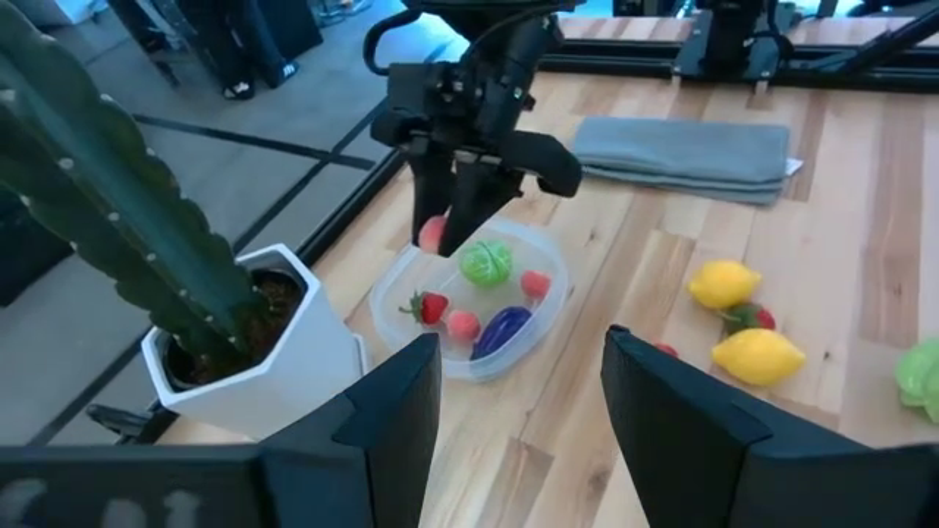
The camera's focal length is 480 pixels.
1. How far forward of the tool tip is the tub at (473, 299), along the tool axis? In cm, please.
35.3 cm
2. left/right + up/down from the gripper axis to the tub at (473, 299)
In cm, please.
1.3 cm to the left, then 14.2 cm down
